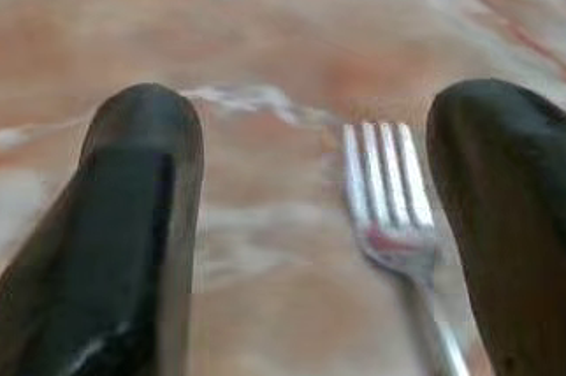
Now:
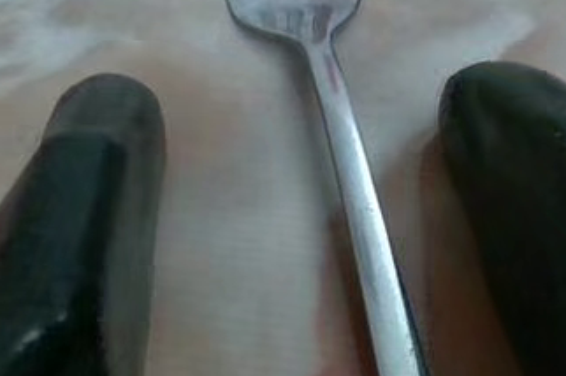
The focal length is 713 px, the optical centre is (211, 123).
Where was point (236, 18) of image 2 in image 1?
[366, 254]
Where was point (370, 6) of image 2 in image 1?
[450, 258]
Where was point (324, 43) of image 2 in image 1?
[423, 275]
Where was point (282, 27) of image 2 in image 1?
[395, 263]
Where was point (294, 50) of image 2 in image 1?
[404, 278]
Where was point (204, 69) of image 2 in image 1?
[348, 284]
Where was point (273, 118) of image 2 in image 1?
[393, 318]
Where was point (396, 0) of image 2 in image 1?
hidden
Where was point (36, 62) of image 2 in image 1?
[242, 267]
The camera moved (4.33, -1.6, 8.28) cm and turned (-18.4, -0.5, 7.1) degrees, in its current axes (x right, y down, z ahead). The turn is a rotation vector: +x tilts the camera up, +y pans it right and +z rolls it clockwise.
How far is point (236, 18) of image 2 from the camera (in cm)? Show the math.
Match in image 1: (366, 254)
Lens distortion: small
With the camera's turn undone = (366, 254) rotated by (18.4, 0.5, -7.1) degrees = (373, 3)
Disparity in x = 373 − 236 = 137 px
Pixels from centre = 373 − 211 = 162 px
Depth = (focal length × move right − pixels from centre × move ahead) / disparity = (713 × 4.33 − 162 × 8.28) / 137 = (3087.29 − 1341.36) / 137 = 1745.93 / 137 = 12.7 cm
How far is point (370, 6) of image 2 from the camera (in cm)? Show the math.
Match in image 1: (450, 258)
Lens distortion: small
With the camera's turn undone = (450, 258) rotated by (18.4, 0.5, -7.1) degrees = (457, -4)
Disparity in x = 457 − 370 = 87 px
Pixels from centre = 457 − 211 = 246 px
Depth = (focal length × move right − pixels from centre × move ahead) / disparity = (713 × 4.33 − 246 × 8.28) / 87 = (3087.29 − 2036.88) / 87 = 1050.41 / 87 = 12.1 cm
